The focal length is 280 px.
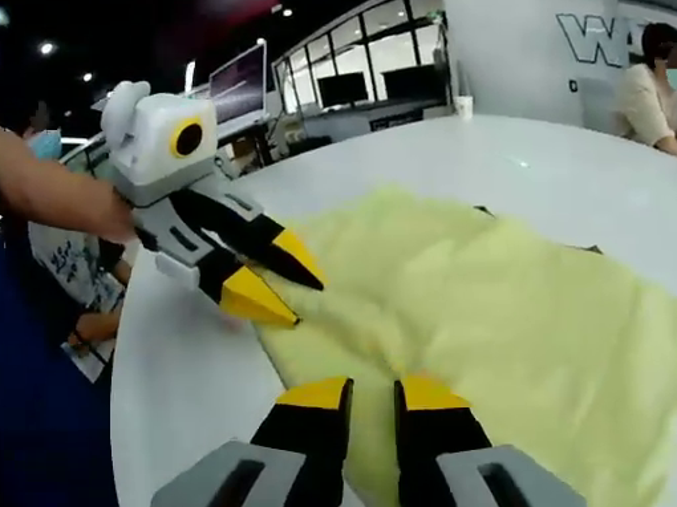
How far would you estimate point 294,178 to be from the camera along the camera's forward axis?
53.7cm

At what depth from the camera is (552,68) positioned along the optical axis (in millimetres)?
1500

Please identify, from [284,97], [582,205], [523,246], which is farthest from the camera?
[284,97]

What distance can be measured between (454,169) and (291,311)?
0.347 m

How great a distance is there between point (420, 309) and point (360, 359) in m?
0.051

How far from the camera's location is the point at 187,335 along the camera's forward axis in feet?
0.651

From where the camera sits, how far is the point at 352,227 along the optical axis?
276 mm

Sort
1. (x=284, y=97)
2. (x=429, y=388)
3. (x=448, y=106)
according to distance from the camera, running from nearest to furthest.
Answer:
1. (x=429, y=388)
2. (x=448, y=106)
3. (x=284, y=97)

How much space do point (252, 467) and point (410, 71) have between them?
3.965 metres

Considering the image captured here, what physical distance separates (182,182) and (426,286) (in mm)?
197

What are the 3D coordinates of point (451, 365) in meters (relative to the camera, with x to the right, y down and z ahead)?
(0.058, 0.059, 0.129)

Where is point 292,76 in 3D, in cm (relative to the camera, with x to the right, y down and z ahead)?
(-109.3, -394.0, 531.1)

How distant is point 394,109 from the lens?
7.331 ft

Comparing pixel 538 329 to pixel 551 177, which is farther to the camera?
pixel 551 177

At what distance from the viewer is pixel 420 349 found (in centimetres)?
14.2

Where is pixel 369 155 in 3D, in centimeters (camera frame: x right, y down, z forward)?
(6.4, -20.7, 56.6)

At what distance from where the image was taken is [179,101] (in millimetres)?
152

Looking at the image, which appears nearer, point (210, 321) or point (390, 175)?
point (210, 321)

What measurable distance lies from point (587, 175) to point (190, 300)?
0.551 meters

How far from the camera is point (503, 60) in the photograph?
1.784 metres

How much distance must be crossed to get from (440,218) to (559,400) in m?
0.201

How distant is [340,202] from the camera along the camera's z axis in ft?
1.187

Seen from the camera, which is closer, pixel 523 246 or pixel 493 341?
pixel 493 341
